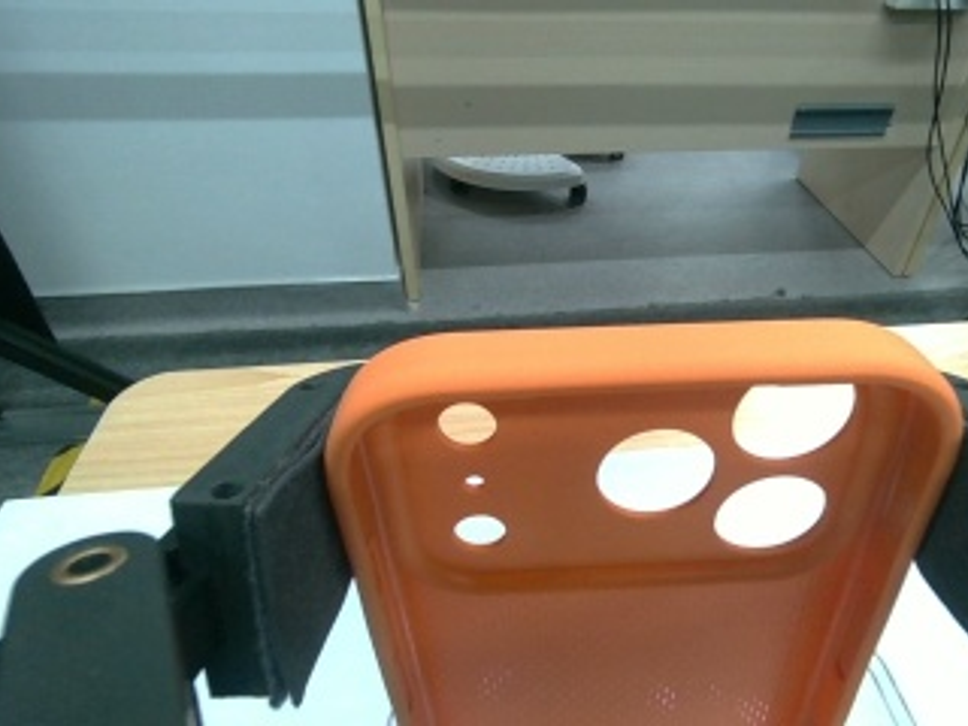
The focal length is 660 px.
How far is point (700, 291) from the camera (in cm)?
156.4
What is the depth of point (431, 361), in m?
0.07
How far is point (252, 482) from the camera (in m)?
0.06
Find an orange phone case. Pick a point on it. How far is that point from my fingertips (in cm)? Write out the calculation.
Where the fingertips would meet: pixel (617, 406), depth: about 11.4 cm
Orange phone case: pixel (597, 612), depth: about 9.1 cm
Ahead = object depth - fingertip depth = 9.1 - 11.4 = -2.3 cm
Right of the fingertips: about -0.5 cm
Down from the fingertips: about 2.7 cm
Distance = sqrt(ahead^2 + right^2 + down^2) = sqrt((-2.3)^2 + (-0.5)^2 + 2.7^2) = 3.6 cm
